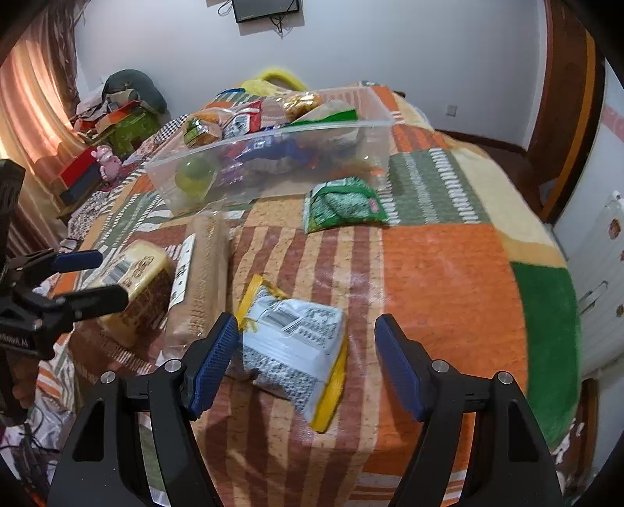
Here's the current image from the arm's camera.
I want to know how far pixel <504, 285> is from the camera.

Approximately 11.8 centimetres

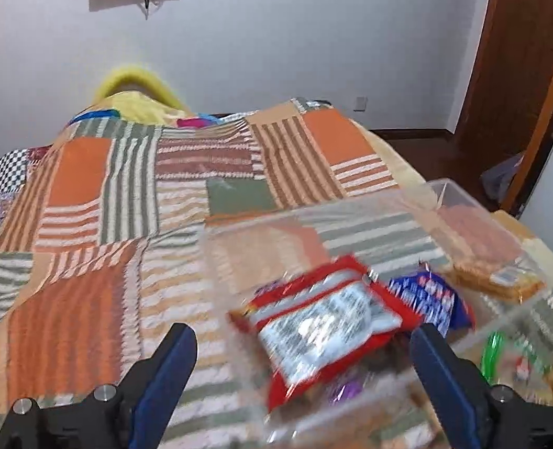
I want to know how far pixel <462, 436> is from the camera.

Approximately 5.8 centimetres

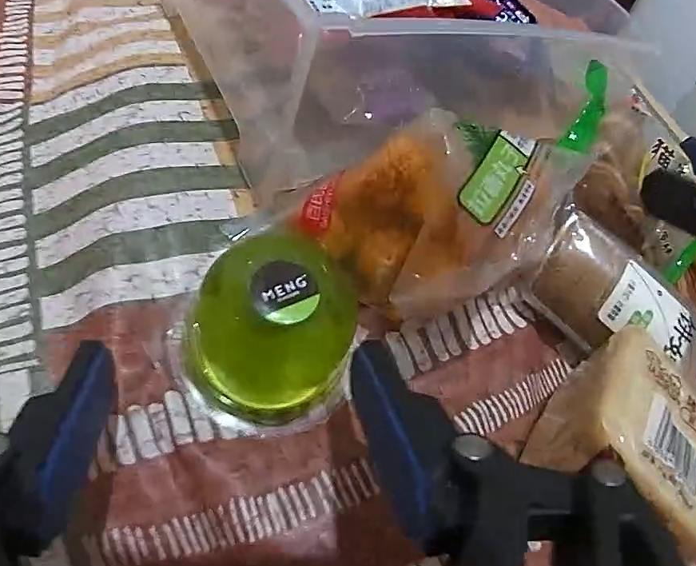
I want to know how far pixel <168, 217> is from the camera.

Approximately 15.7 centimetres

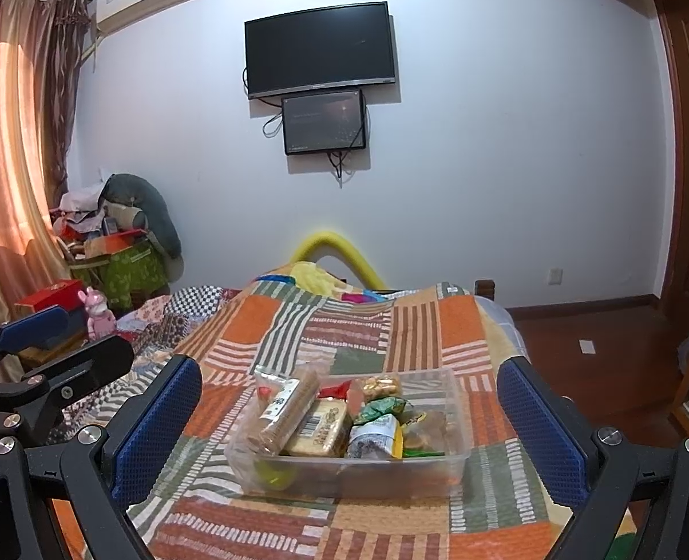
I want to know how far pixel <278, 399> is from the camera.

Approximately 35.3 centimetres

